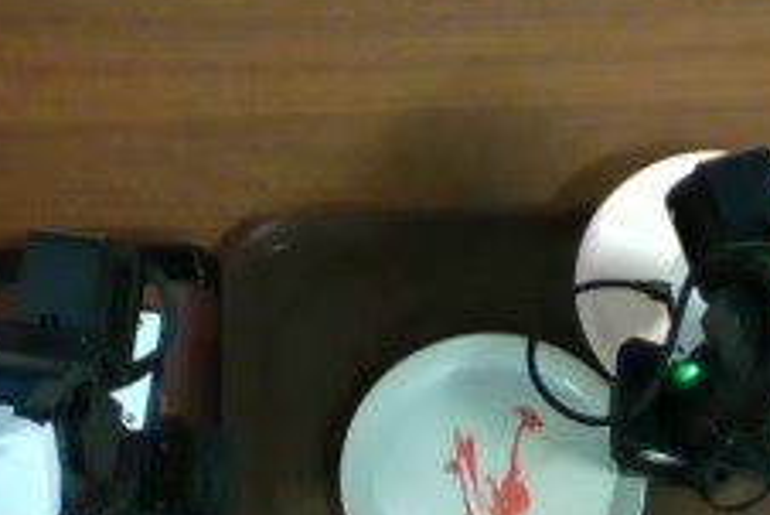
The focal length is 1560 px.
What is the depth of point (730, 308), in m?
0.70
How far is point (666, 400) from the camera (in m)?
0.85
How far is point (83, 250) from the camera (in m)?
0.71
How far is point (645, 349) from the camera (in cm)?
86.2
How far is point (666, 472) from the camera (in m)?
0.86
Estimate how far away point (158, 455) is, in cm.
81.6
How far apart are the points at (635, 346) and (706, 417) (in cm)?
6.6
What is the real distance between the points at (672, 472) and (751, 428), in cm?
6.4
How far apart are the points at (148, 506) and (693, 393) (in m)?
0.29
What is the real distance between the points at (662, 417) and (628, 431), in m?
0.02
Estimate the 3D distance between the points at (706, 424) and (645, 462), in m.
0.05
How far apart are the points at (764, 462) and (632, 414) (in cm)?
8.2
